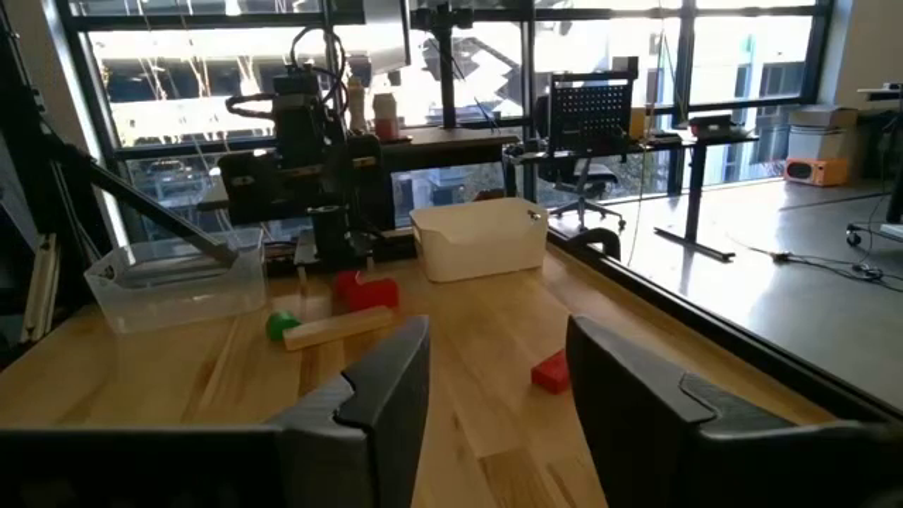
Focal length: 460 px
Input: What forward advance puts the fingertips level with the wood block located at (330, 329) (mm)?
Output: 360 mm
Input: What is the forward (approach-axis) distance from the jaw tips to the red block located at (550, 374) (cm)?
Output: 25.0 cm
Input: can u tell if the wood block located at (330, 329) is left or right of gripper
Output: left
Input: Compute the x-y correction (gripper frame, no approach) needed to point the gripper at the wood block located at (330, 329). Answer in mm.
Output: 158 mm to the left; 205 mm down
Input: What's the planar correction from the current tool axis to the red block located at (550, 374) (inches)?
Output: 2.7 in to the right; 7.4 in down
